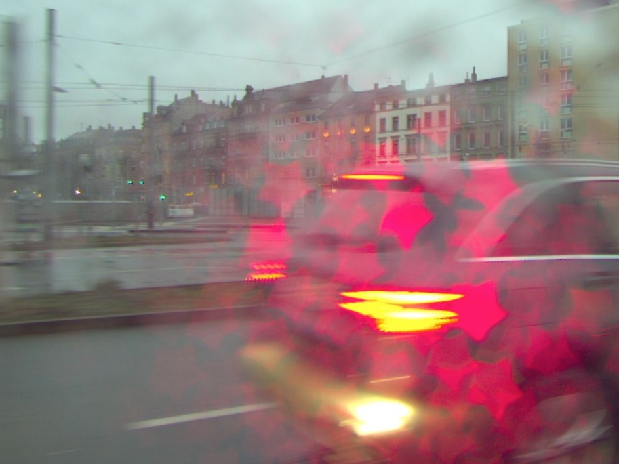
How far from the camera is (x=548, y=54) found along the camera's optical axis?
3019 inches

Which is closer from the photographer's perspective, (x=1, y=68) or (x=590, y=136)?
(x=1, y=68)

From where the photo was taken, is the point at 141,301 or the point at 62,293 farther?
the point at 62,293

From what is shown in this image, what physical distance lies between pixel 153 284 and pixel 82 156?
23.3 metres

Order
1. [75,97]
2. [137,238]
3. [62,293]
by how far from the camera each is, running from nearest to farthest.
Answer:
1. [62,293]
2. [137,238]
3. [75,97]

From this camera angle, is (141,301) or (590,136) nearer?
(141,301)

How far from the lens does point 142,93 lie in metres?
33.0

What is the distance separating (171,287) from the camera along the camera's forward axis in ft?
29.3

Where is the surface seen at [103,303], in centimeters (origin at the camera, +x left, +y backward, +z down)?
(237, -801, 78)

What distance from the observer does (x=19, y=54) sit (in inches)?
297

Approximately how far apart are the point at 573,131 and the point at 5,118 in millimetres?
75605

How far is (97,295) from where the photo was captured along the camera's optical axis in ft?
28.5

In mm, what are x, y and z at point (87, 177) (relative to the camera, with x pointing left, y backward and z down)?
(10263, -31912, -2510)

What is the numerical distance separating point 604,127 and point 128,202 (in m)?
52.6

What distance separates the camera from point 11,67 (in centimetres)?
806

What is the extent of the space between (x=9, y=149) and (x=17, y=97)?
1.28 metres

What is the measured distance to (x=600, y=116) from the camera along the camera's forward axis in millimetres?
72022

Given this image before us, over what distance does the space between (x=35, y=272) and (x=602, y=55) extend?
69.3 meters

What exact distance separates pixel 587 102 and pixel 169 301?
74506mm

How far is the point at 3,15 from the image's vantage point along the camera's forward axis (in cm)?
793

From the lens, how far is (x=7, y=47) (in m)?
8.17

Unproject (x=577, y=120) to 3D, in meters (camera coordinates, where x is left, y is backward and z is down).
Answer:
(-30.96, -74.18, -12.37)

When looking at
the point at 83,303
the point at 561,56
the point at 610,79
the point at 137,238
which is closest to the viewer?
the point at 83,303
